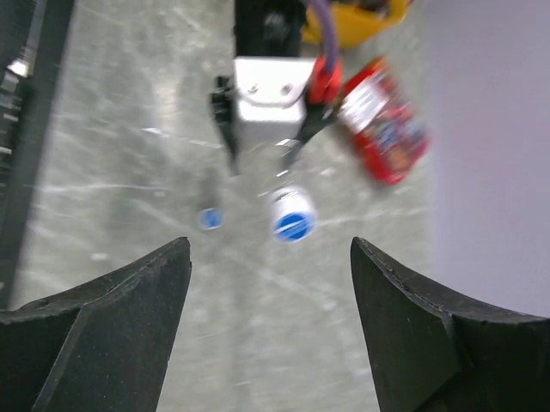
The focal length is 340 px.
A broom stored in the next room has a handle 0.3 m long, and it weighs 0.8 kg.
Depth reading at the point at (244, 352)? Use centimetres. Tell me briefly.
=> The point at (244, 352) is at a depth of 48.0 centimeters.
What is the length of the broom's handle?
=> The broom's handle is 0.3 m long.
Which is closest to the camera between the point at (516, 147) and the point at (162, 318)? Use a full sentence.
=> Depth-wise, of the point at (516, 147) and the point at (162, 318), the nearer is the point at (162, 318).
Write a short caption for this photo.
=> Robot gripper above a cluttered grey surface
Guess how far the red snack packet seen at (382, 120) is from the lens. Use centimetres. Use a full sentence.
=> In camera coordinates, the red snack packet seen at (382, 120) has a depth of 60.1 centimeters.
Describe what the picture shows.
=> Two dark gripper fingers frame a blurry grey surface with a small white and blue cylinder, a red packet, a yellow object and a white mechanical device with dark prongs.
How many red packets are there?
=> One
